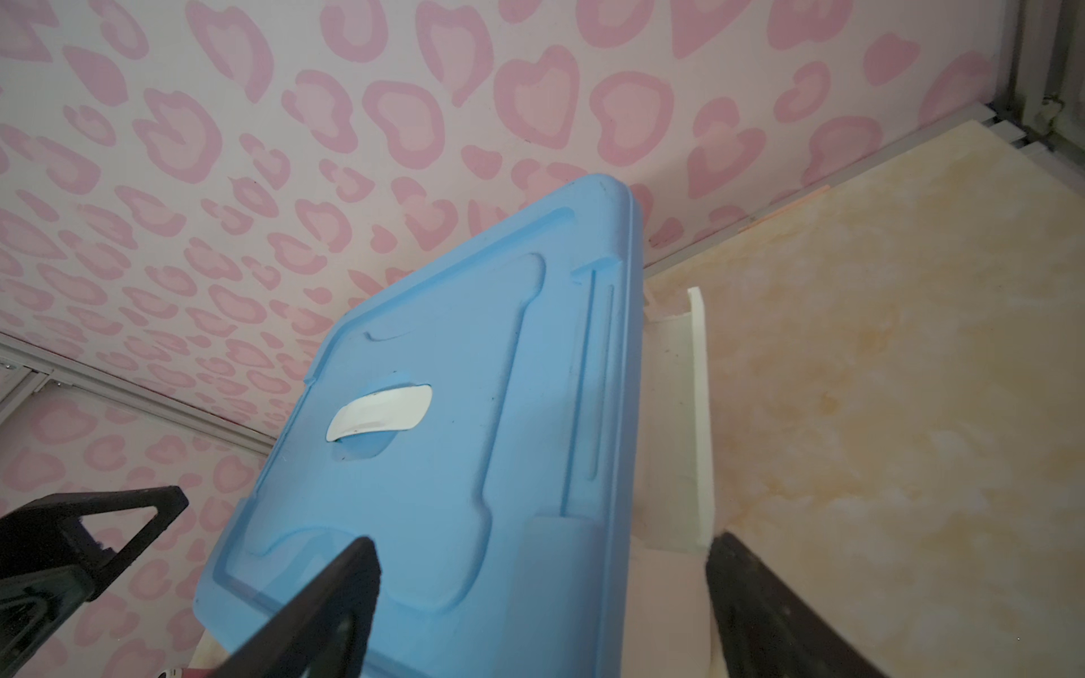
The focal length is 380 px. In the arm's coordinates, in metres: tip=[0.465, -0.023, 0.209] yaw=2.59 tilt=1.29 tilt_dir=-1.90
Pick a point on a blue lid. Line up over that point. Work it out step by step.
Blue lid: at (487, 498)
Going straight down, the gripper lands at: (571, 570)
Gap right in the picture ≈ -0.035 m
Gap up in the picture ≈ 0.027 m
Picture right, in the arm's axes = (cos(yaw), sin(yaw)) = (cos(2.59), sin(2.59)) = (-0.852, 0.524)
Picture up, in the arm's axes = (-sin(yaw), cos(yaw)) = (-0.524, -0.852)
Move = gap right × picture right + gap up × picture up = -0.035 × (-0.852, 0.524) + 0.027 × (-0.524, -0.852) = (0.016, -0.041) m
Goal = tip + move = (0.465, -0.023) + (0.016, -0.041) = (0.481, -0.064) m
Length of the move = √(0.016² + (-0.041)²) = 0.044 m
Lined up to begin with (within 0.02 m)? 0.044 ≥ 0.02, so no
